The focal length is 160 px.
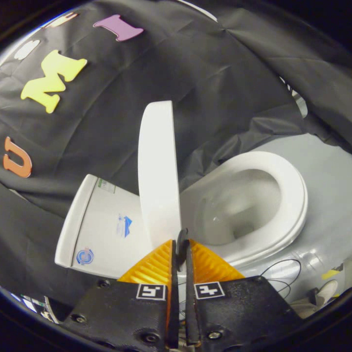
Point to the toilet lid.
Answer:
[157, 172]

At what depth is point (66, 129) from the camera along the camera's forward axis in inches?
29.51

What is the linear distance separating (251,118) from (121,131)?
87.6cm

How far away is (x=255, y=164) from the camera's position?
0.408 meters

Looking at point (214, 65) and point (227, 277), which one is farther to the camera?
point (214, 65)

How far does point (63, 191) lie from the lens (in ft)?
3.240

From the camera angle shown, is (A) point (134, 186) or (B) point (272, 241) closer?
(B) point (272, 241)

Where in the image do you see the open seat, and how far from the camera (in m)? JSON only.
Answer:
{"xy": [291, 195], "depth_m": 0.287}

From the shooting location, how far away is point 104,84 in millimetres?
655

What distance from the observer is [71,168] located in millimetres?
921

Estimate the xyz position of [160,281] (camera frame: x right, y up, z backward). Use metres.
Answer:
(-0.010, -0.072, -0.073)

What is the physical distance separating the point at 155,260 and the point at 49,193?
131.1 centimetres

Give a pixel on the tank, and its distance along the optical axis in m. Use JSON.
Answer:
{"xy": [101, 225], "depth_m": 0.386}

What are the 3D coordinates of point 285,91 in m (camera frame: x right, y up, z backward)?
(0.640, 0.581, -0.616)

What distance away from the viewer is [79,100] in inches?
26.25

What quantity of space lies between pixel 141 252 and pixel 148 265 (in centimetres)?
37.6

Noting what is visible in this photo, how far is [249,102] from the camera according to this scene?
834mm

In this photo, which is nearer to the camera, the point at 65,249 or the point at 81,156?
the point at 65,249

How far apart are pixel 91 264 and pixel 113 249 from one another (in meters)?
0.091

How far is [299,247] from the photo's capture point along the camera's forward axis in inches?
16.51
